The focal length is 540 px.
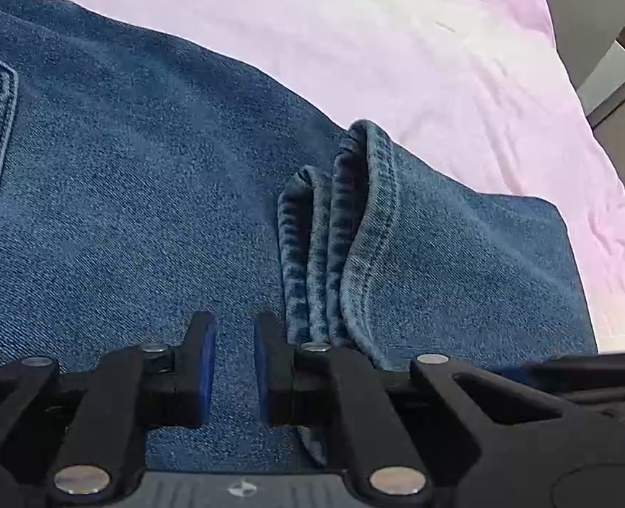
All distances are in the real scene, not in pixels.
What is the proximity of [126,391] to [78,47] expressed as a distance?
0.203m

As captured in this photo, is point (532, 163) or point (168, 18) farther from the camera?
point (532, 163)

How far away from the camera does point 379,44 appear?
0.416 m

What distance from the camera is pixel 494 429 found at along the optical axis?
75 millimetres

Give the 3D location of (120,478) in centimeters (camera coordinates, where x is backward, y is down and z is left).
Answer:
(-6.2, 2.9, 2.3)

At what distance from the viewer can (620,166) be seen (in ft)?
4.970

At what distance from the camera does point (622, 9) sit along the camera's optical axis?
3.463 ft

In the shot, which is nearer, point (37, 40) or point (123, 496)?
point (123, 496)

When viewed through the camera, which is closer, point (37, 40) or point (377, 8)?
point (37, 40)

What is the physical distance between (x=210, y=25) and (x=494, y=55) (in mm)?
398

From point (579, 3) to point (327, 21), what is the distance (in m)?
0.928

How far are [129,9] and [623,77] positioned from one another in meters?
1.635

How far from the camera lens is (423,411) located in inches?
3.59

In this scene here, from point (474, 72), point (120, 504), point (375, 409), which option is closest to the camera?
point (120, 504)

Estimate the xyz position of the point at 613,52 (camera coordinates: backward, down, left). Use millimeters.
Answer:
(-1317, -540, -892)

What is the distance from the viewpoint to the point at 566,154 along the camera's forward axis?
22.25 inches

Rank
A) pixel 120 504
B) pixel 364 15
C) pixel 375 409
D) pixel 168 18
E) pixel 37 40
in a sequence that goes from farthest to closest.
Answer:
pixel 364 15 → pixel 168 18 → pixel 37 40 → pixel 375 409 → pixel 120 504

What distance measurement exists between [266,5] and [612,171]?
0.521 metres

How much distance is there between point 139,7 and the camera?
271 millimetres

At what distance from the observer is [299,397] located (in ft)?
0.330

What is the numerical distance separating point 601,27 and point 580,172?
2.514 ft

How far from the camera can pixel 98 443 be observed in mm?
68

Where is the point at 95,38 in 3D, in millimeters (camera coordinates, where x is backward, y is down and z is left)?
(-238, -106, 106)
